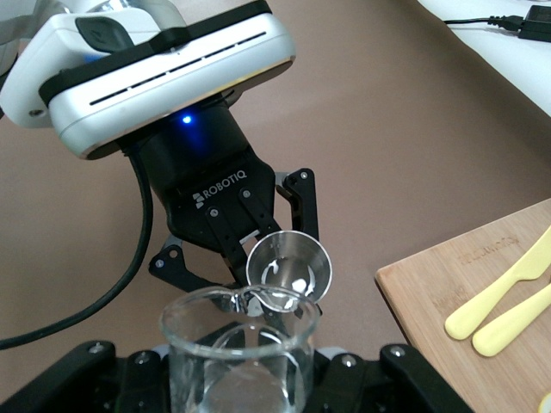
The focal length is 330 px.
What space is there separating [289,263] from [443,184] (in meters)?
0.299

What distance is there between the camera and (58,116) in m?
0.138

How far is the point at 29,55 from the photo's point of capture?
0.516ft

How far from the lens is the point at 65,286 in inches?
16.48

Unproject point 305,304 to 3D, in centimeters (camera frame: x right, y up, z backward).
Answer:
(1.2, -4.3, -14.8)

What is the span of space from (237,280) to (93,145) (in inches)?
4.29

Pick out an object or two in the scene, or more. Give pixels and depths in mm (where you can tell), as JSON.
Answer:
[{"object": "jigger", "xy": [289, 268], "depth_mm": 203}, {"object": "beaker", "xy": [236, 357]}]

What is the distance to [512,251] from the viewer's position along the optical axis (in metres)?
0.343

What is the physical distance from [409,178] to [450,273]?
0.136 m

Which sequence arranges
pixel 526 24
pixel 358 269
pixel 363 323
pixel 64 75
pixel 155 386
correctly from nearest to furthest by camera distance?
pixel 155 386 → pixel 64 75 → pixel 363 323 → pixel 358 269 → pixel 526 24

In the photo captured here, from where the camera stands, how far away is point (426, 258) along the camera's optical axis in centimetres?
35.3

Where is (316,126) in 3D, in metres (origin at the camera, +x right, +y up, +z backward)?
(0.058, 0.122, -0.497)

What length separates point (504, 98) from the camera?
472 millimetres

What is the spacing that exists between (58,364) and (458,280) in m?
0.346

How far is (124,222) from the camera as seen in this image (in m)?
0.456

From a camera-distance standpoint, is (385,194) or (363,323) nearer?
(363,323)

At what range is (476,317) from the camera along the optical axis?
31.0cm

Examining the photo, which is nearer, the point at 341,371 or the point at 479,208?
the point at 341,371
